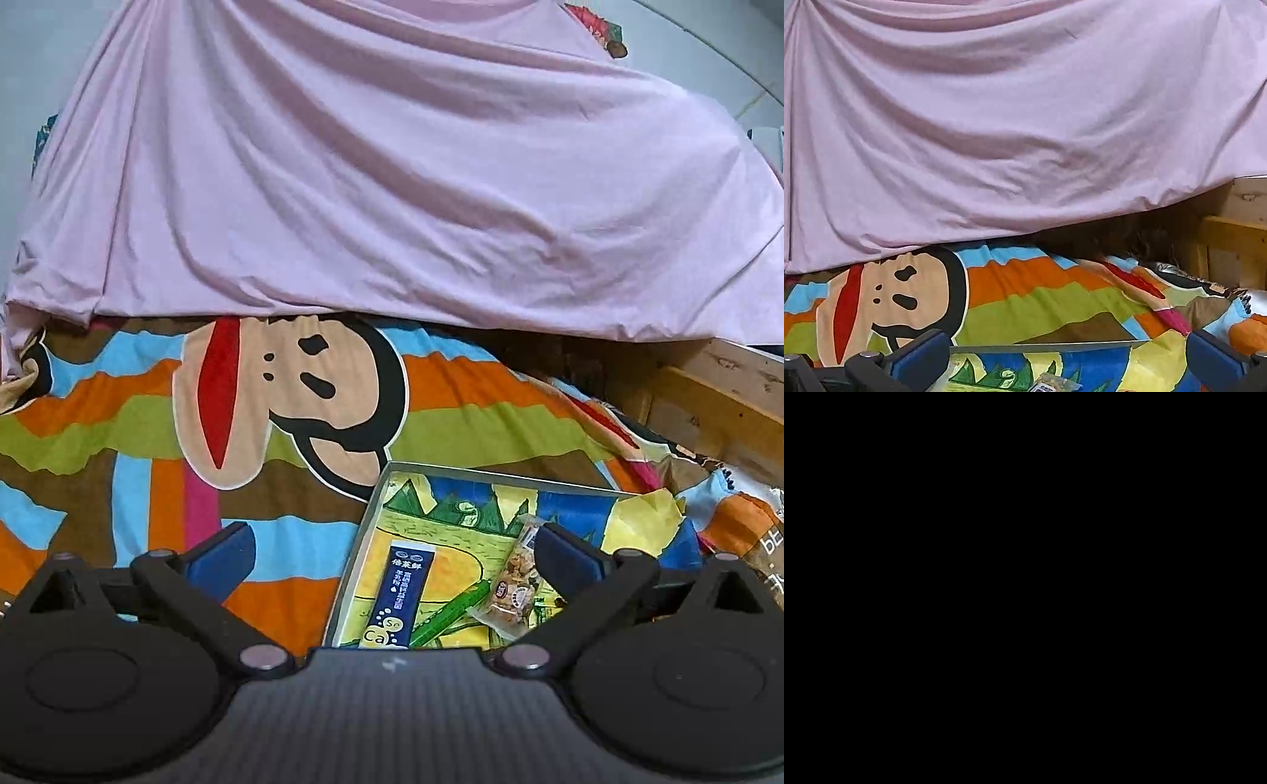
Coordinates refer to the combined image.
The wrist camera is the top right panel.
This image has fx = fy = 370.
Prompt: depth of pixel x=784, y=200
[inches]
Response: approximately 32.8 inches

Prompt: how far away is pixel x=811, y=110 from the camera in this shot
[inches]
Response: approximately 35.4 inches

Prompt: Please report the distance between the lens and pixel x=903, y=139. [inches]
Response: approximately 31.5 inches

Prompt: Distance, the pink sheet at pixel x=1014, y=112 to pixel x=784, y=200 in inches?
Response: approximately 25.9 inches

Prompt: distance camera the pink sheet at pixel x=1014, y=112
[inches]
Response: approximately 27.7 inches

